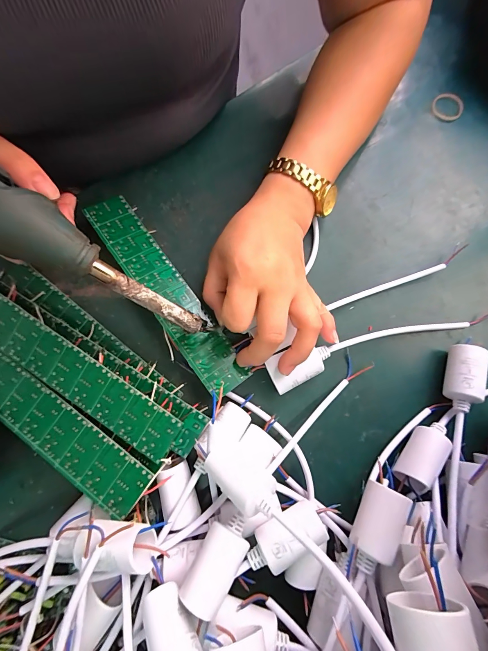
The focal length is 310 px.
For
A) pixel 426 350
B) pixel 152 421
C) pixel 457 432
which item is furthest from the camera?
pixel 426 350

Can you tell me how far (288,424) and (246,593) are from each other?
0.118 meters

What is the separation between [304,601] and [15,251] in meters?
0.300

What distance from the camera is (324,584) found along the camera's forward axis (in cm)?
20.8

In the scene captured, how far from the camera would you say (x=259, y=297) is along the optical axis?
0.723ft

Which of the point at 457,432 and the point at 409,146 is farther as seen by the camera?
the point at 409,146

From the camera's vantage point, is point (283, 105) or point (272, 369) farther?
point (283, 105)

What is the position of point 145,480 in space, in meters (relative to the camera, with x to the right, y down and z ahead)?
(-0.067, 0.106, 0.211)

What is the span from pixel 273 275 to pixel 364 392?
13.6 cm

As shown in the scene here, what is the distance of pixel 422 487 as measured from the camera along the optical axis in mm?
225

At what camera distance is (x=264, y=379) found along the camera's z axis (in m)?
0.271

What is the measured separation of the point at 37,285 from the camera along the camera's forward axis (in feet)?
0.868

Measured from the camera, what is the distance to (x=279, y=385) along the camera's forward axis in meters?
0.245

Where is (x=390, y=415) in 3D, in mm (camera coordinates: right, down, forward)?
(126, 77, 264)

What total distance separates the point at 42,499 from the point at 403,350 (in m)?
0.331

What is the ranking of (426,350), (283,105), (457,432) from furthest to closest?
(283,105)
(426,350)
(457,432)

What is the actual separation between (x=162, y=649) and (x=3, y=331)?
22.7 centimetres

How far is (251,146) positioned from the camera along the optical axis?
1.054 feet

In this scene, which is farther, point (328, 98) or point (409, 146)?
point (409, 146)

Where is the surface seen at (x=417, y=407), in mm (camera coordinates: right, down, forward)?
(150, 71, 265)

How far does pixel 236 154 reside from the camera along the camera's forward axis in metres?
0.318

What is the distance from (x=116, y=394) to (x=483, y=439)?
11.86 inches

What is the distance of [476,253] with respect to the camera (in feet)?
0.980
